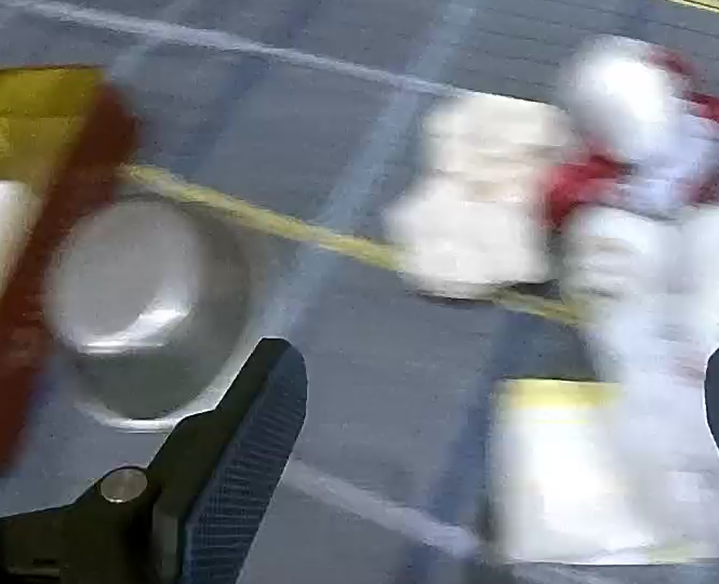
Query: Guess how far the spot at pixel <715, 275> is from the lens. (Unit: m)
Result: 0.213
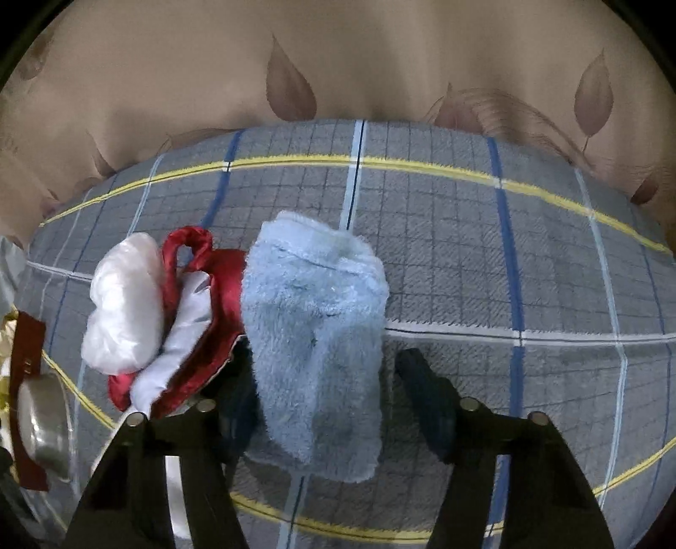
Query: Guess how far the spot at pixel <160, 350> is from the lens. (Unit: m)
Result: 0.093
